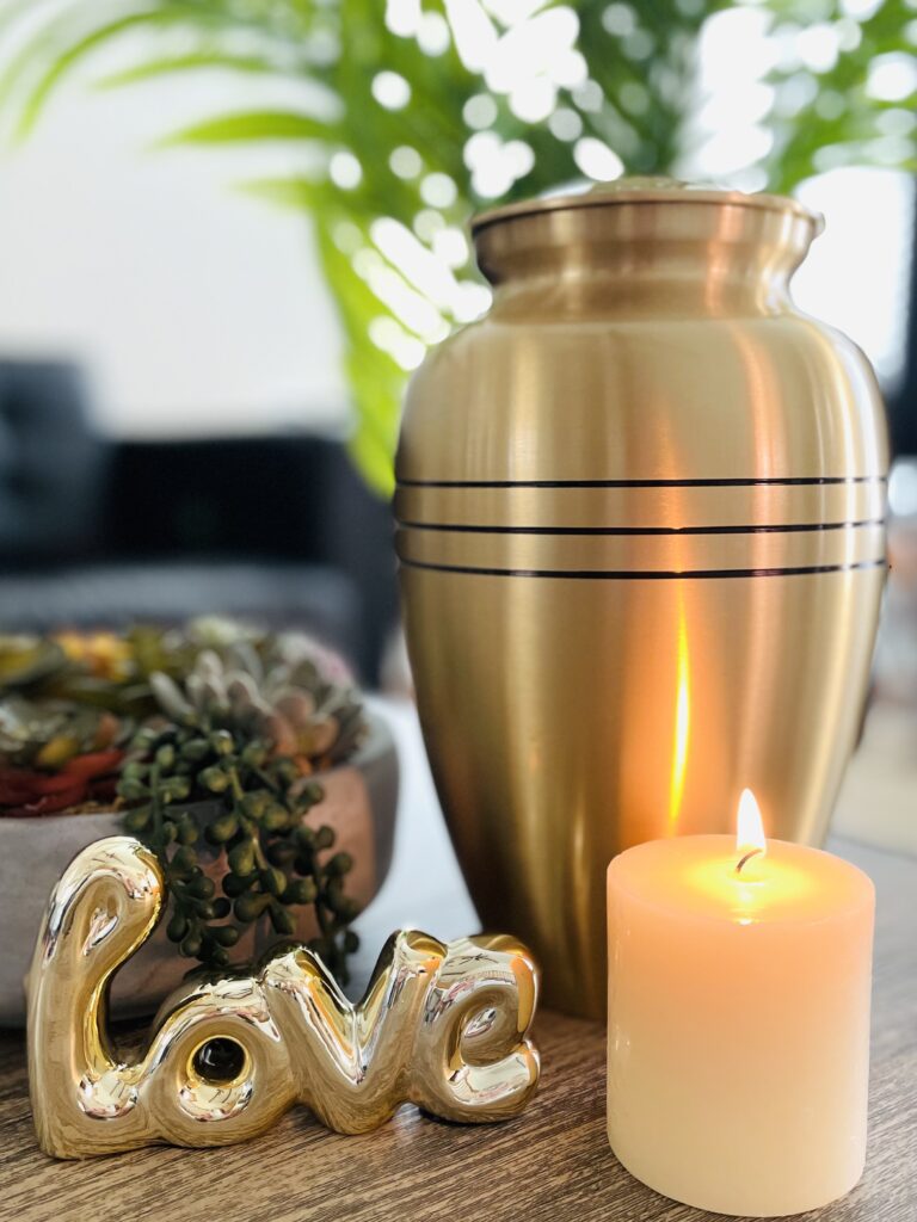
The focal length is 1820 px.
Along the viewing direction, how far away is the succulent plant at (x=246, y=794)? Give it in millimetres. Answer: about 554 mm
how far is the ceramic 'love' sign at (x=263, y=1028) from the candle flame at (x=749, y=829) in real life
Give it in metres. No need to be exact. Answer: about 0.15 m
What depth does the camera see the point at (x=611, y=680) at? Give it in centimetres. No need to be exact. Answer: about 55 cm
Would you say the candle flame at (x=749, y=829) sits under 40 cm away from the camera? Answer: no
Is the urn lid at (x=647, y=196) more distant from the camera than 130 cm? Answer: no
